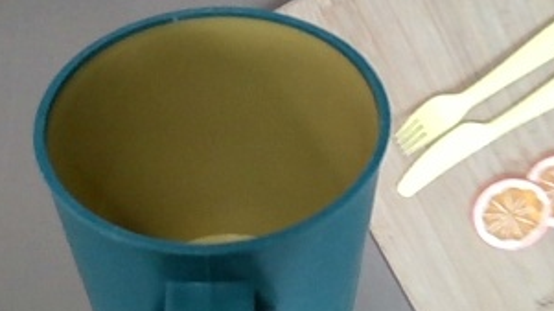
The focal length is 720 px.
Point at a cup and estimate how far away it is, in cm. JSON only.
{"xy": [210, 138], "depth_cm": 20.8}
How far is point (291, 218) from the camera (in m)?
0.218
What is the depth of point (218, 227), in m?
0.230
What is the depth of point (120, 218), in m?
0.205
